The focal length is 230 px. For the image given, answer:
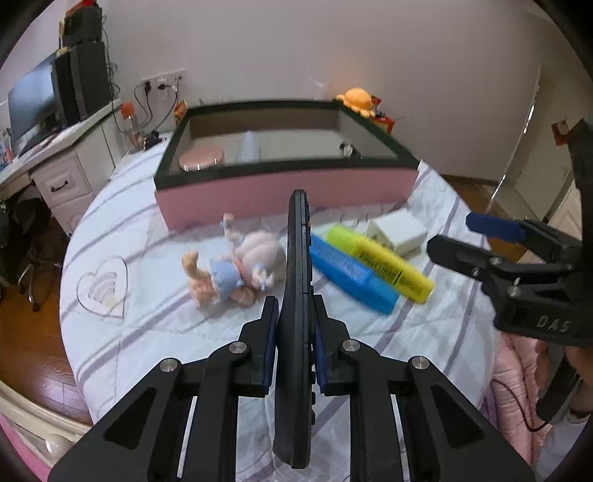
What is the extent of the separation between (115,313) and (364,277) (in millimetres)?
202

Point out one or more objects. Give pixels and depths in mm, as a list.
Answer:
- small doll (230, 271): 153 mm
- black remote control (297, 297): 92 mm

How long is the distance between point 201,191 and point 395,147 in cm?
24.1

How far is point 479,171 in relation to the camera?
5.876 ft

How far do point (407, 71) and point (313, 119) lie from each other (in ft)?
4.16

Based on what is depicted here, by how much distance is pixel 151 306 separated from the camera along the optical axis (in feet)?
0.48

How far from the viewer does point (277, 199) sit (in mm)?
216

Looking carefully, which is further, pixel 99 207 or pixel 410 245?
pixel 99 207

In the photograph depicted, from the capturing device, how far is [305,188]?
21.5 centimetres

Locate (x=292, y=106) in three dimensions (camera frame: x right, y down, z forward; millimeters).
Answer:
(2, -245, 356)

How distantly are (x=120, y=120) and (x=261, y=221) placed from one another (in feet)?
3.67

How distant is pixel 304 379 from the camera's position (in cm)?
7.6

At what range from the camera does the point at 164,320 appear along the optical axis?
14.3 centimetres

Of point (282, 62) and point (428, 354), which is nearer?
point (428, 354)

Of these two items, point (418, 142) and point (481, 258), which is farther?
point (418, 142)

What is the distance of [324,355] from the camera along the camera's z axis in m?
0.07

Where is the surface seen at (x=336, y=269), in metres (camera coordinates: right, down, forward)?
(0.035, 0.020, 0.174)

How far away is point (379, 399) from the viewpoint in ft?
0.17
